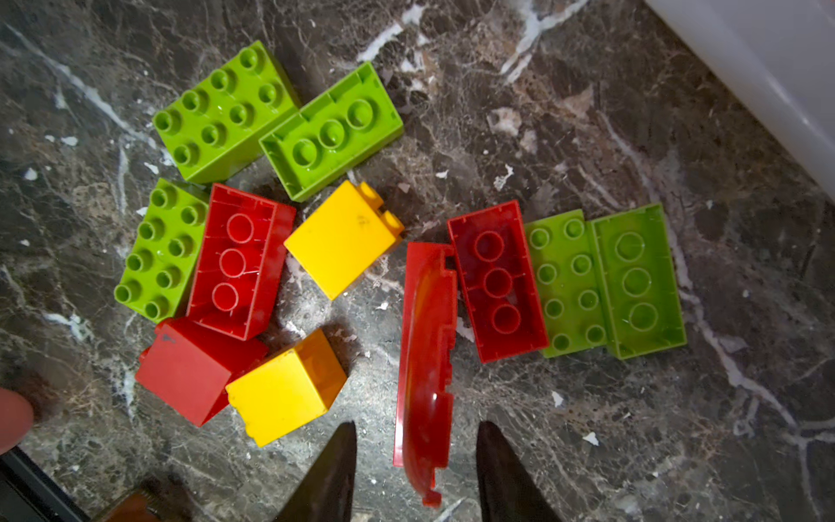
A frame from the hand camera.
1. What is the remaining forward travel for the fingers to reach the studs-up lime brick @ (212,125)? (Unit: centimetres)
8.6 cm.
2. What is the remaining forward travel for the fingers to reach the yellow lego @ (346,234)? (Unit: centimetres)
5.7 cm.
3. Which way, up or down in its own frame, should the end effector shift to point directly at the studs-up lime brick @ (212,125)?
Up.
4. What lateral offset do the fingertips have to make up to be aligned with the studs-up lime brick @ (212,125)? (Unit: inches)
Left 3.5 in.
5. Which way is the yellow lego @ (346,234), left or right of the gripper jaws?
Left.
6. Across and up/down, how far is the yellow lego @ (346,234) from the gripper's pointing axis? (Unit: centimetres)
Left 2.7 cm, then up 4.4 cm.
